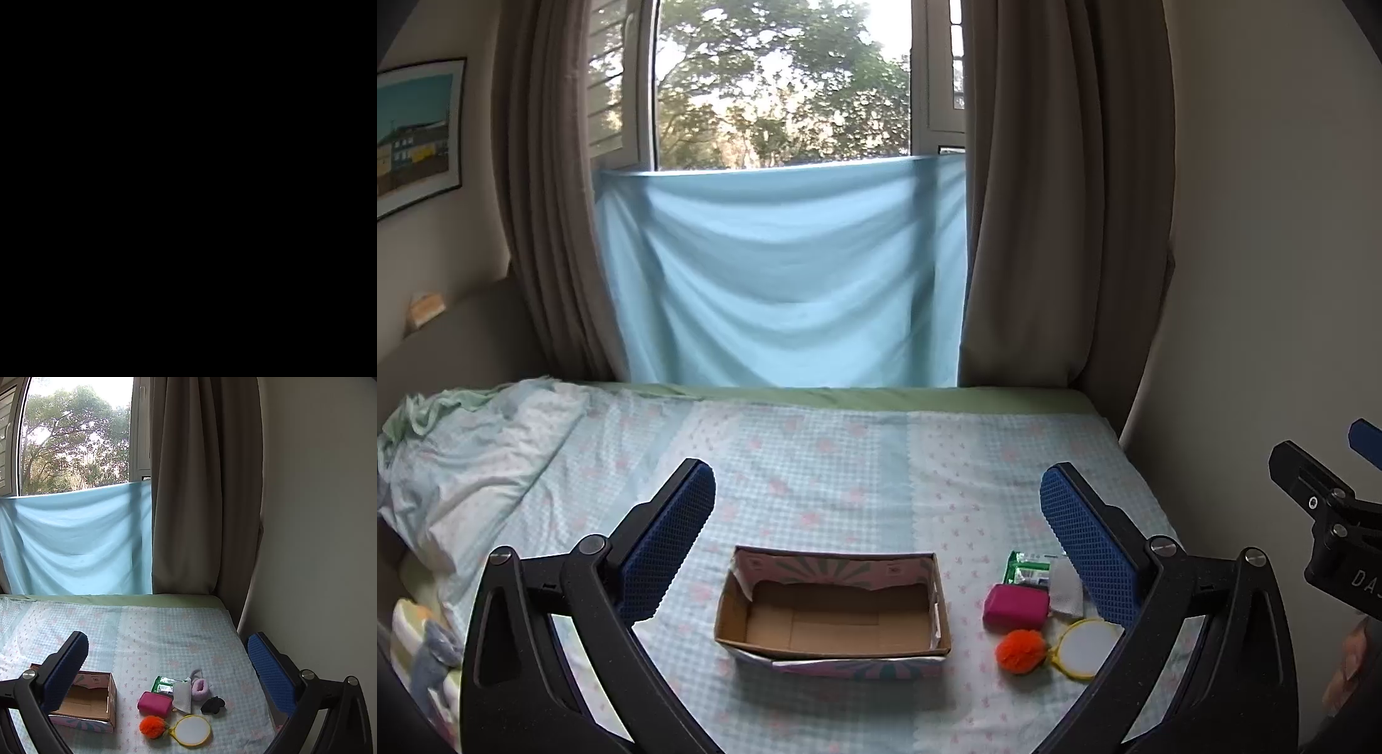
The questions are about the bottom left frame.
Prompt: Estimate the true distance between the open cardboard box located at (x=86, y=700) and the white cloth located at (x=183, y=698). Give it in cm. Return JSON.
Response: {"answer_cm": 32.5}

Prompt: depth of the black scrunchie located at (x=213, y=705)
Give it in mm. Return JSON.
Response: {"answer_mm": 464}

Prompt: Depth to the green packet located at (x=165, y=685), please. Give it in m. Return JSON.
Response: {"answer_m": 0.538}

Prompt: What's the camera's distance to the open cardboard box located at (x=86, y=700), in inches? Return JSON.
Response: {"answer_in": 17.4}

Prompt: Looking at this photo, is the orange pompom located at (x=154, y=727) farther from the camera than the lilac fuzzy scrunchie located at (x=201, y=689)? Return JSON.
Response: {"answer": false}

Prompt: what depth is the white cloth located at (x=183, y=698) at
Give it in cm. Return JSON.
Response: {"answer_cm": 48.2}

